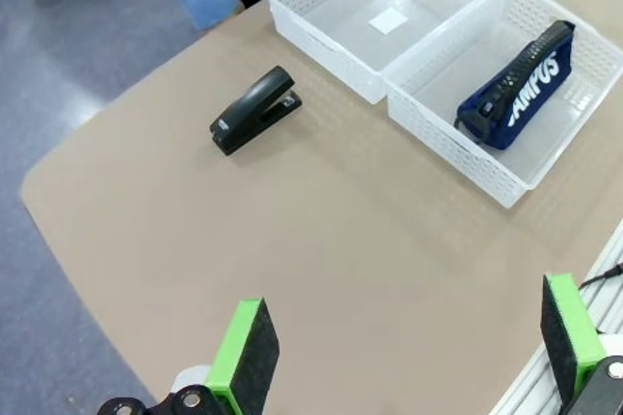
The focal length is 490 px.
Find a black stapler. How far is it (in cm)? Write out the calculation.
Pixel: (269, 98)
Endpoints: (213, 138), (293, 82)
Apparent span = √((293 - 213)² + (138 - 82)²) = 98 px
Real span ≈ 11.6 cm
Distance from the camera = focal length · real span / apparent span = 490 · 11.6 / 98 = 58.0 cm
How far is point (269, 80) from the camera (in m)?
0.565
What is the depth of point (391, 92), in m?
0.571
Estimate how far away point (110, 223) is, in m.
0.521
